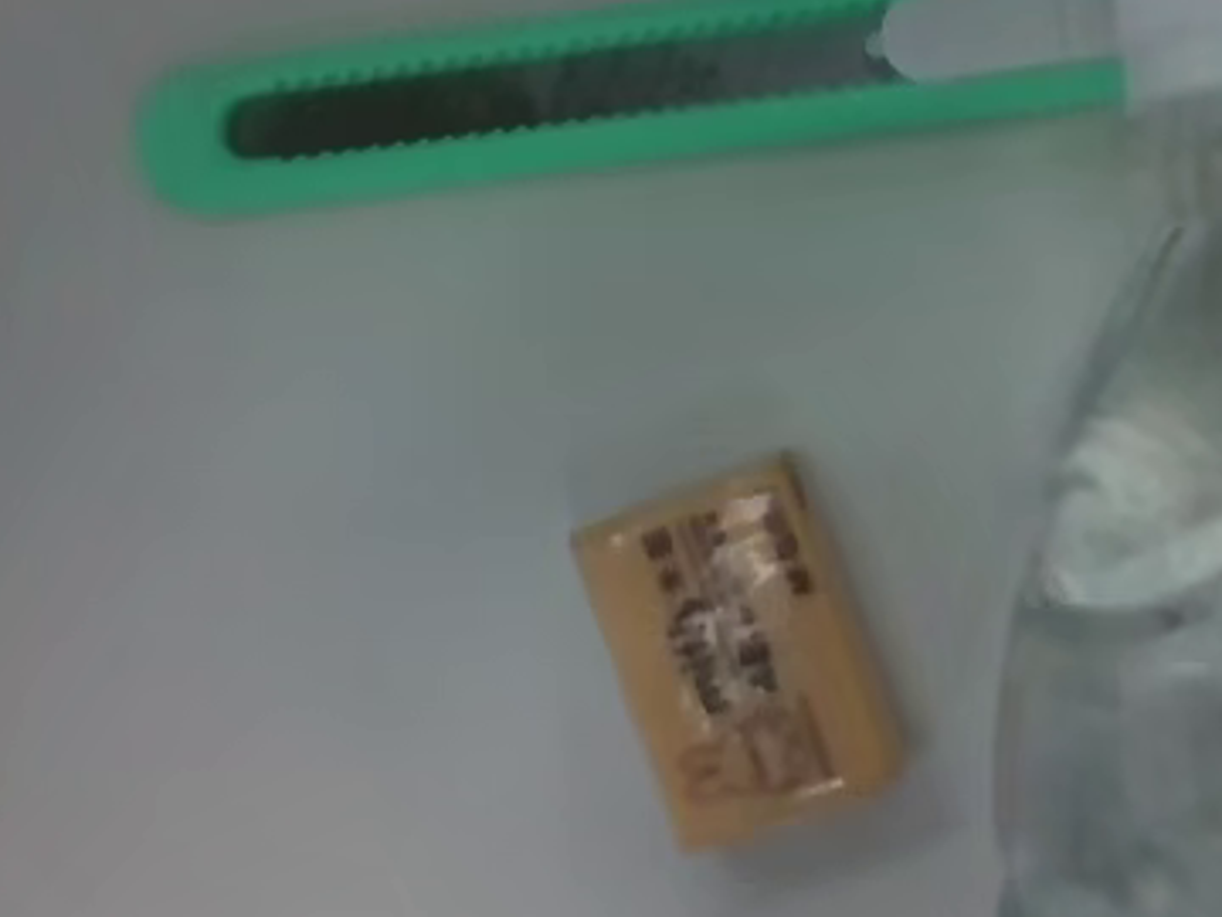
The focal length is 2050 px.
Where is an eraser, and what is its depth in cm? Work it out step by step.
Position in the image: (745, 646)
Edge pixels: (683, 488), (806, 819)
Span in pixels = √((806 − 683)² + (819 − 488)²) = 353 px
Physical span ≈ 3.2 cm
Distance from the camera = focal length × physical span / span in pixels = 2050 × 3.2 / 353 = 18.6 cm
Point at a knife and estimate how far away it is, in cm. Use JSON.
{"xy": [626, 86], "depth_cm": 19.9}
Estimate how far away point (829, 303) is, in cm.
19.9
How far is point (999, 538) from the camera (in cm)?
19.6
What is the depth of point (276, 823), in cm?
20.3
